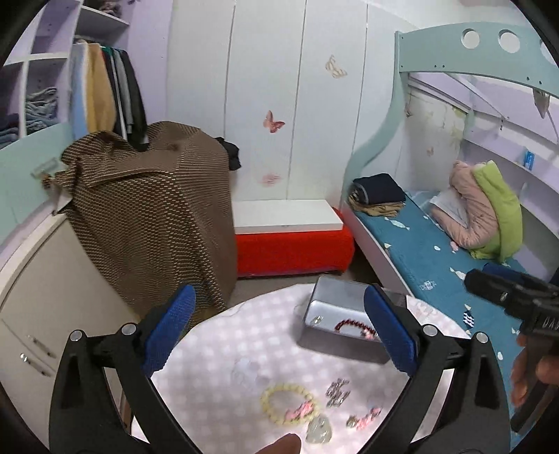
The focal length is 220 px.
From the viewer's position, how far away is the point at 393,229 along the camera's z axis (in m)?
1.075

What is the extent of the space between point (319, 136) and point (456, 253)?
3.529ft

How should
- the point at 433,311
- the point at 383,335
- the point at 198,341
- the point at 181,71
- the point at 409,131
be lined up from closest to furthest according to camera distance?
the point at 383,335 → the point at 198,341 → the point at 433,311 → the point at 181,71 → the point at 409,131

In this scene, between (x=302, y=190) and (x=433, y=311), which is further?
(x=302, y=190)

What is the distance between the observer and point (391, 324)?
0.077 metres

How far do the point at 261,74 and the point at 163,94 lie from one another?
552 millimetres

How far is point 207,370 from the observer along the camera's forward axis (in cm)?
23.0

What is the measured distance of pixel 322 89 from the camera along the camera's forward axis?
3.434 feet

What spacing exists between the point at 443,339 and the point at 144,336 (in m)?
0.114

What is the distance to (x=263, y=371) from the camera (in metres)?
0.239

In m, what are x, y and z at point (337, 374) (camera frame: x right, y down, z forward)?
(0.079, 0.205, 0.235)

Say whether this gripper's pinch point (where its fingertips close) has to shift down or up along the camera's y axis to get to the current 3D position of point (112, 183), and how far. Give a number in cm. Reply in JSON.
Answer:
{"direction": "up", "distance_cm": 15.0}

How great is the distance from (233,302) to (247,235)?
389 mm

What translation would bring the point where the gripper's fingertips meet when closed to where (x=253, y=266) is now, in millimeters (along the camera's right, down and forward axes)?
(-147, 199, 1059)

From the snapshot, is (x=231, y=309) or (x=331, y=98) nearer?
(x=231, y=309)

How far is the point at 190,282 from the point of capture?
60.2 cm

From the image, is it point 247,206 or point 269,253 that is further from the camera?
point 247,206

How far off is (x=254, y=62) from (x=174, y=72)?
0.450 metres

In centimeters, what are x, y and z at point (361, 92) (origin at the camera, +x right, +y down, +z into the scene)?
(50.1, -81.3, 106.1)

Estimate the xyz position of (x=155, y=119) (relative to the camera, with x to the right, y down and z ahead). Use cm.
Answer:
(-68.6, -57.9, 93.6)

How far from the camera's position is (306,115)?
112.4 cm

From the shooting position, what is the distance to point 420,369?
4.5 cm

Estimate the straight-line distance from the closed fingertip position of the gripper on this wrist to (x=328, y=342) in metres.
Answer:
0.175

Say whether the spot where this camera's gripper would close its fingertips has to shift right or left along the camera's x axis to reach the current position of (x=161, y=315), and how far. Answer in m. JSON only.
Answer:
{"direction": "left", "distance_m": 0.051}

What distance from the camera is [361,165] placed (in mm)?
1303

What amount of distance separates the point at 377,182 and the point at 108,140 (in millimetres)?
1425

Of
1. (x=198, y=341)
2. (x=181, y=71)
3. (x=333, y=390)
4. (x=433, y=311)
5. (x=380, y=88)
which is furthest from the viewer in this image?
(x=380, y=88)
